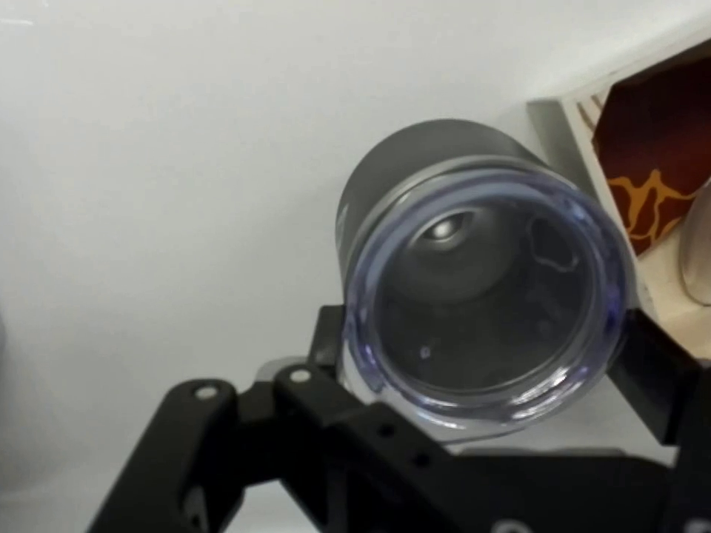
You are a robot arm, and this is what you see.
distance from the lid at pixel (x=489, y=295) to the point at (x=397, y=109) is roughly 10.7 centimetres
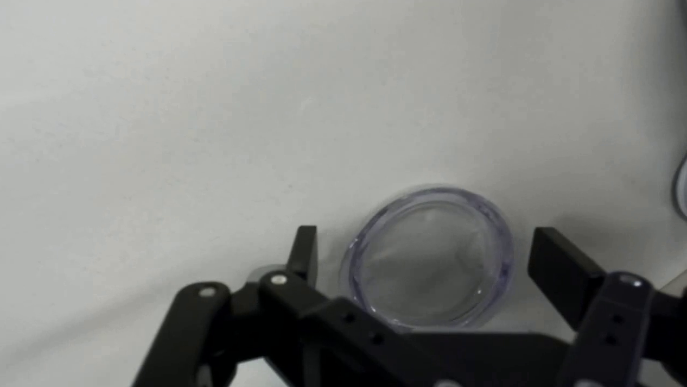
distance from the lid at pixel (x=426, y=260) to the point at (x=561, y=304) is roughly 6.3 centimetres
